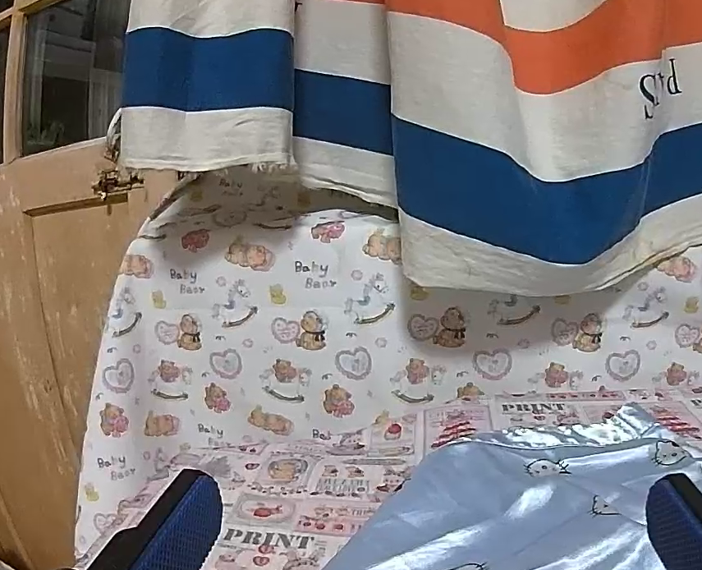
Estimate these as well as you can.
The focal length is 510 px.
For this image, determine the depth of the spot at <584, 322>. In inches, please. About 16.8in.
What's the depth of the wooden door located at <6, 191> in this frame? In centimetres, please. It's roughly 70.6cm from the lens.
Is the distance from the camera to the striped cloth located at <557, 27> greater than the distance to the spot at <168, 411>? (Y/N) N.
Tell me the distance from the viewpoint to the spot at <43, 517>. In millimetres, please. About 842mm.
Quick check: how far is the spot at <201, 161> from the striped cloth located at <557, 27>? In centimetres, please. About 30.4cm, straight-line.
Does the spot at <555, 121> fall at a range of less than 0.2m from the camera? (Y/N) N.
